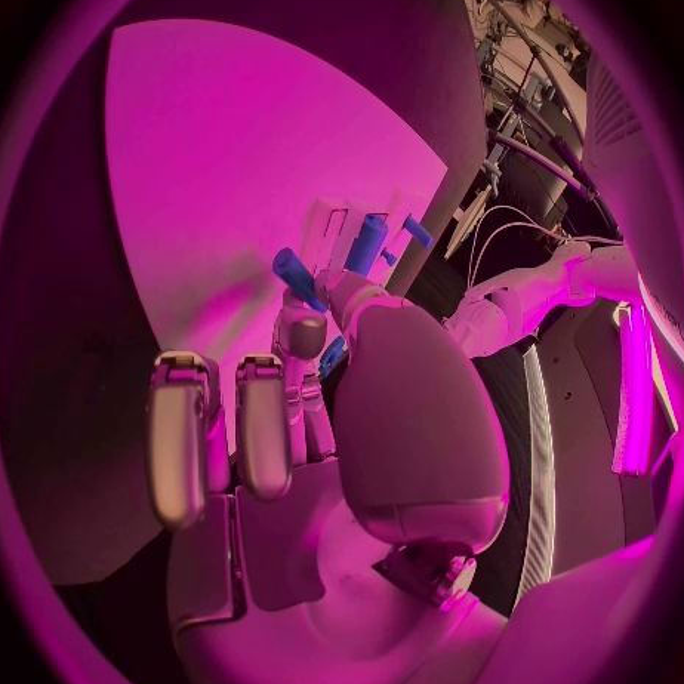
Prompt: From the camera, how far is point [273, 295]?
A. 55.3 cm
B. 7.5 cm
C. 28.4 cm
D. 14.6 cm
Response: D

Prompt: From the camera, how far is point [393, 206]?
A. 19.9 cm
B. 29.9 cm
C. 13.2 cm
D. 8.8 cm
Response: A

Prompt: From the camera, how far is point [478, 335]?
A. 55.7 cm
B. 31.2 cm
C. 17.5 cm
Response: B

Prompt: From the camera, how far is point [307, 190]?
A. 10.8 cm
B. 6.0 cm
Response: A

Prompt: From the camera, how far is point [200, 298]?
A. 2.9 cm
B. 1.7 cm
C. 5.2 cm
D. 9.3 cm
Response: D

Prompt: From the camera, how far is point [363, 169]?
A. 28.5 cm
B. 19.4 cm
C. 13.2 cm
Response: C

